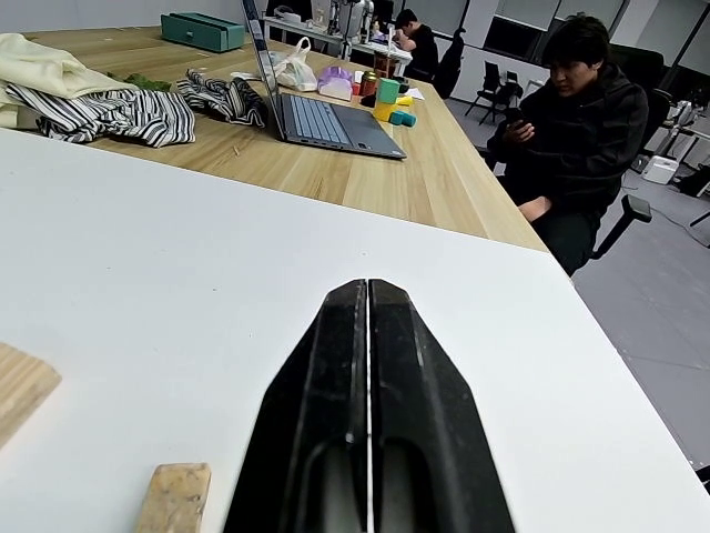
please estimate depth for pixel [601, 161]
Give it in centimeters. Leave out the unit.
109.5
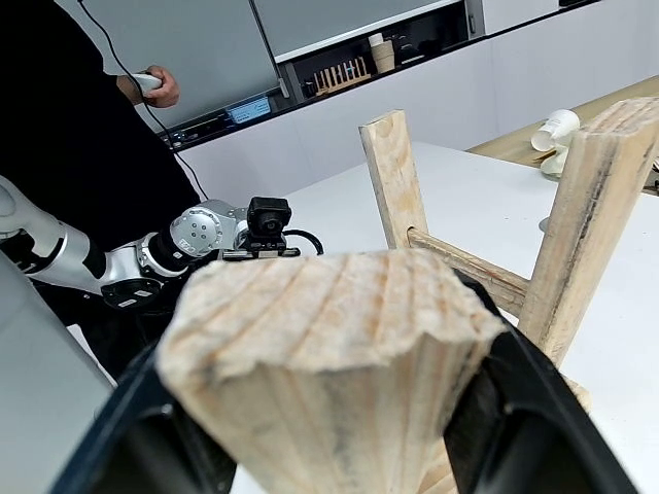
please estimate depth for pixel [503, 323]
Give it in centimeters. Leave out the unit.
6.5
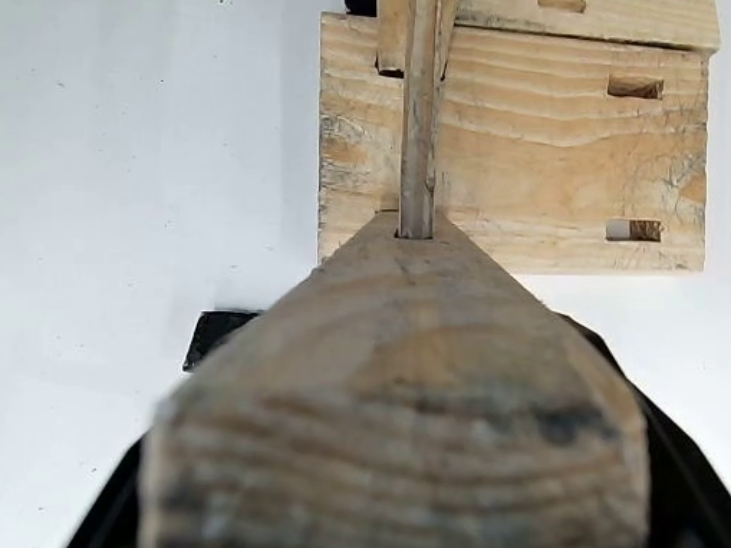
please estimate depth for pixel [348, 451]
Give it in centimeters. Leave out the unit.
5.1
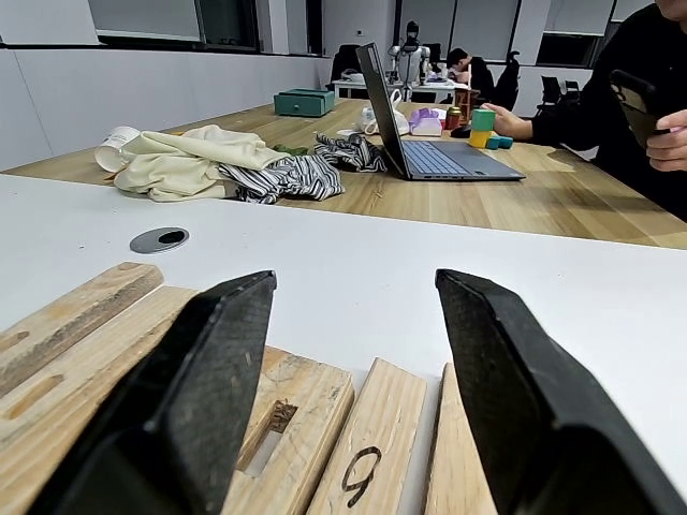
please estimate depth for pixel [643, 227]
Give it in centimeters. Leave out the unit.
45.4
